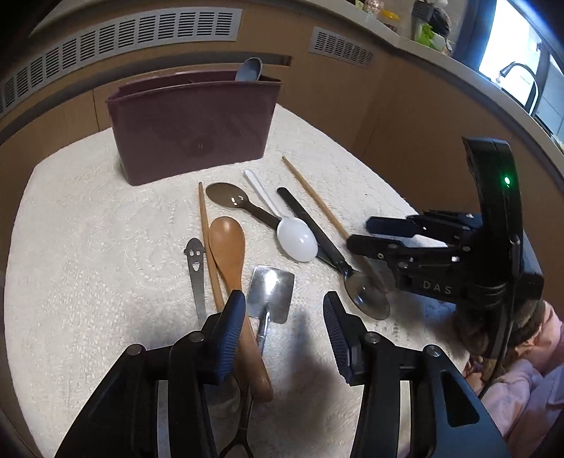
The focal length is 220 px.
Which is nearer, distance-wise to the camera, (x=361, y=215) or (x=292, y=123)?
(x=361, y=215)

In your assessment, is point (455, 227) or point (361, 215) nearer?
point (455, 227)

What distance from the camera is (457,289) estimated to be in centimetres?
9.9

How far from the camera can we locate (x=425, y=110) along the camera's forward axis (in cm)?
51.1

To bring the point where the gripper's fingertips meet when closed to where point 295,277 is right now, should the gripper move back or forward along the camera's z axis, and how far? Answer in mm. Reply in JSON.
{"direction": "forward", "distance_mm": 42}

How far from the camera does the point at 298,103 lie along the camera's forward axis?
1.692 ft

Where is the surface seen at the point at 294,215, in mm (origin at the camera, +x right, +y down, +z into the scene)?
(11, -22, 215)

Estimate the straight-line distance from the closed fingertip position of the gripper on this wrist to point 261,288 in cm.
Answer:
3.4

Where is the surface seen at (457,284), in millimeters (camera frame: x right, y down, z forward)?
(108, 28, 100)

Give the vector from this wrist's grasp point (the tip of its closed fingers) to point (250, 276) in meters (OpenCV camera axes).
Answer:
(-0.025, -0.005, 0.034)

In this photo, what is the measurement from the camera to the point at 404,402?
11.1cm

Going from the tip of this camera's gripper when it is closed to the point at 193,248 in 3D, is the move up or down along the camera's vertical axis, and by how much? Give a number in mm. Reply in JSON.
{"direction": "up", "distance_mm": 26}

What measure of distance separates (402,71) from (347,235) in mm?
729

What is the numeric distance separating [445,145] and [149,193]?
786 mm

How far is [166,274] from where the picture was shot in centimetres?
14.9

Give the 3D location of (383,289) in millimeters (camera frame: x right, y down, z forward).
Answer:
(92, 47, 179)

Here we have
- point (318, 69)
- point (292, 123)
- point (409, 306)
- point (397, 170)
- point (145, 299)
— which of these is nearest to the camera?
point (145, 299)

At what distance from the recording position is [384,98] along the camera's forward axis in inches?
24.01

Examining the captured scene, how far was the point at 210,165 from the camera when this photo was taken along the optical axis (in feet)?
0.772

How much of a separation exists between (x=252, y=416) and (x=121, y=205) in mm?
221

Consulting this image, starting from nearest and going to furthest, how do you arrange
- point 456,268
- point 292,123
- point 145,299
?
point 456,268 < point 145,299 < point 292,123

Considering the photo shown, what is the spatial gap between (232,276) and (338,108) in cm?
68.1

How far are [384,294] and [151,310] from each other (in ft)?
0.605

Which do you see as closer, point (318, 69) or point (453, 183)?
point (318, 69)

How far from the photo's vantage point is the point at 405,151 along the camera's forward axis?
2.127ft

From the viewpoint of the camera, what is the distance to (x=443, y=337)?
0.157 metres

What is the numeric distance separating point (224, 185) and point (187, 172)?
0.167ft
